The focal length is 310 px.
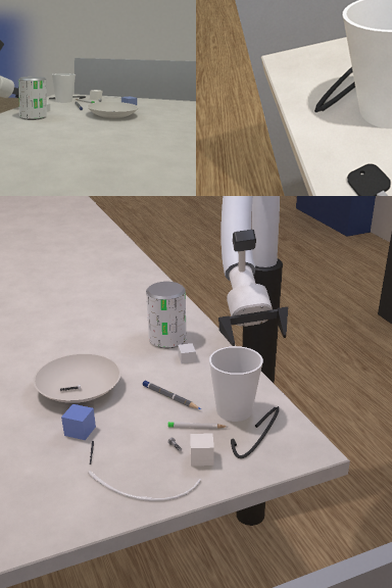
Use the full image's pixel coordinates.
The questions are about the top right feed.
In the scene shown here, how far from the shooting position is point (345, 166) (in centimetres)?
24.2

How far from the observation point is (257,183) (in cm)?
131.8

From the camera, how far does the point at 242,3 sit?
63.7 cm

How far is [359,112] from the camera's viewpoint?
297 mm

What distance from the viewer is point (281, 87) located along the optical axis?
0.36 m

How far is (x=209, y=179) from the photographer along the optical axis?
1378 mm

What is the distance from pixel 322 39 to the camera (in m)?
0.72

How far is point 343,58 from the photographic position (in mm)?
392

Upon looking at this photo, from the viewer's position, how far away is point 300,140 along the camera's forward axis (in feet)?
0.91

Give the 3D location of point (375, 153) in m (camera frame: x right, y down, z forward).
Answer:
(0.069, 0.046, 0.250)
